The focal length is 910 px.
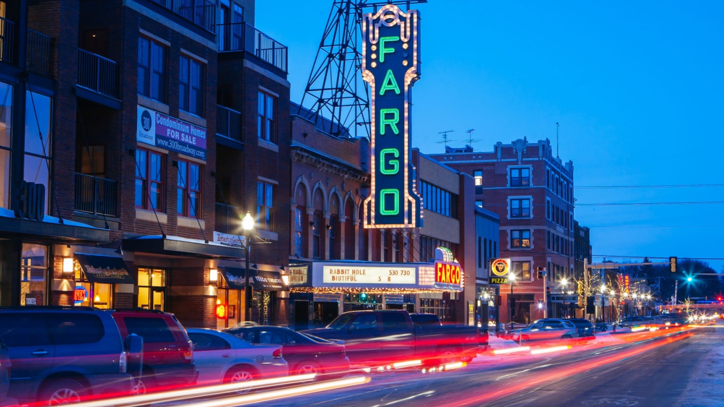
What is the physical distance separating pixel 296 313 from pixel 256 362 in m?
21.0

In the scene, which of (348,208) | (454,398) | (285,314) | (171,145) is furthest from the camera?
(348,208)

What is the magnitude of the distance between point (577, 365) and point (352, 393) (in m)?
12.5

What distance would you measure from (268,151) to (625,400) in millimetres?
21205

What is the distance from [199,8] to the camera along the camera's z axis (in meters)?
33.6

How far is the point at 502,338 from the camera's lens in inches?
1660

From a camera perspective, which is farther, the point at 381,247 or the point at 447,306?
the point at 447,306

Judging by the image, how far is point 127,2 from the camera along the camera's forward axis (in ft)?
92.4

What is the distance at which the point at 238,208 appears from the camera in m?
34.3

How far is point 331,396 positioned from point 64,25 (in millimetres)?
13797

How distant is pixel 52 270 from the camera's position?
25.0 metres

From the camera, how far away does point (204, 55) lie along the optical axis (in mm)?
32411

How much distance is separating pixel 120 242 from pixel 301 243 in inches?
518

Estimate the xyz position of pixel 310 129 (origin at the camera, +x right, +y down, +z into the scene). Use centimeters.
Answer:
(-229, -329, 4020)

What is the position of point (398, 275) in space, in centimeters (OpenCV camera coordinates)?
(159, 315, 3989)

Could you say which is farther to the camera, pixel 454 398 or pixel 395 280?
pixel 395 280

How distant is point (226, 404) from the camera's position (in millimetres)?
16109

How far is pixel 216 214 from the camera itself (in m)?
33.4

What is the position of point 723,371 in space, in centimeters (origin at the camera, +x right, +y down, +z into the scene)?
(1059, 493, 2676)

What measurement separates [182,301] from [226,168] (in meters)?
5.55

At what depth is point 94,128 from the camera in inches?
1102

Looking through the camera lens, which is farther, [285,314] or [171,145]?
[285,314]

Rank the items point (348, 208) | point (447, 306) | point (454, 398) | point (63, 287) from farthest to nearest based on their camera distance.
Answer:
point (447, 306), point (348, 208), point (63, 287), point (454, 398)
